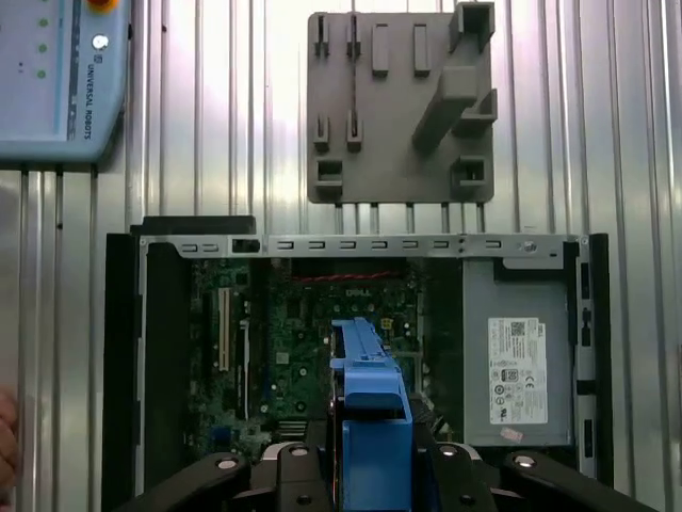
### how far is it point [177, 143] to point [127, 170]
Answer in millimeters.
66

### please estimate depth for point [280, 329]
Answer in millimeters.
453

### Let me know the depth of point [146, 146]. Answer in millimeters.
484

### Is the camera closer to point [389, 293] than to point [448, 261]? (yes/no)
no

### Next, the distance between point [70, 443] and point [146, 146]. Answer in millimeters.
344

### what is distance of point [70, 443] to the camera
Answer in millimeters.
467

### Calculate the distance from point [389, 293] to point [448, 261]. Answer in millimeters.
110

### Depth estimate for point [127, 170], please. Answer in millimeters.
483

